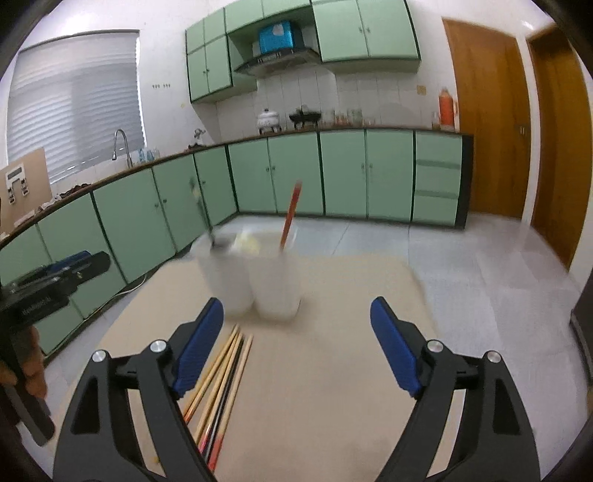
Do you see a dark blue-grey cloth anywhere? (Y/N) N
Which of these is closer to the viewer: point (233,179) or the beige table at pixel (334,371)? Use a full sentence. Looking at point (233,179) and the beige table at pixel (334,371), what sits nearer the lens is the beige table at pixel (334,371).
